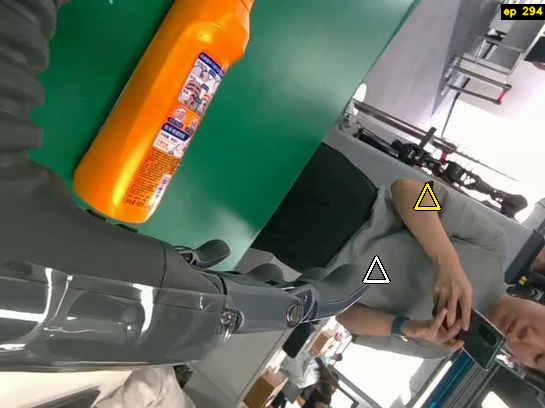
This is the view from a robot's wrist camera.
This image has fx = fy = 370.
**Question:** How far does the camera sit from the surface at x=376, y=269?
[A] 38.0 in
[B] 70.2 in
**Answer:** A

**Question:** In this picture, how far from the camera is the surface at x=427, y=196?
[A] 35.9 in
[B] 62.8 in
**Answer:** A

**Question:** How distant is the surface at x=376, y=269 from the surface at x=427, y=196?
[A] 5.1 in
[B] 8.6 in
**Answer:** B

